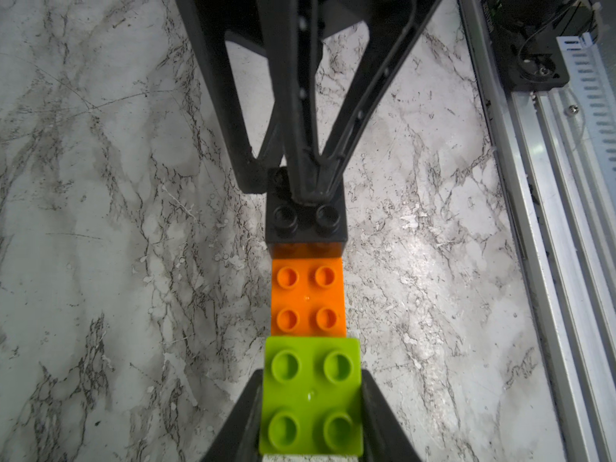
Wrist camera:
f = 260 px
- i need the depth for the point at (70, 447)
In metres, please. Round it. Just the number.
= 0.19
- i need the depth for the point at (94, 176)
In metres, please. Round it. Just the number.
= 0.25
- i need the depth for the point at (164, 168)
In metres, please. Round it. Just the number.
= 0.25
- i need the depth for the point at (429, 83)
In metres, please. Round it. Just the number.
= 0.30
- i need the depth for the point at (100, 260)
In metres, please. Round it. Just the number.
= 0.22
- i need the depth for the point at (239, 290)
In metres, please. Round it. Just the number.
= 0.22
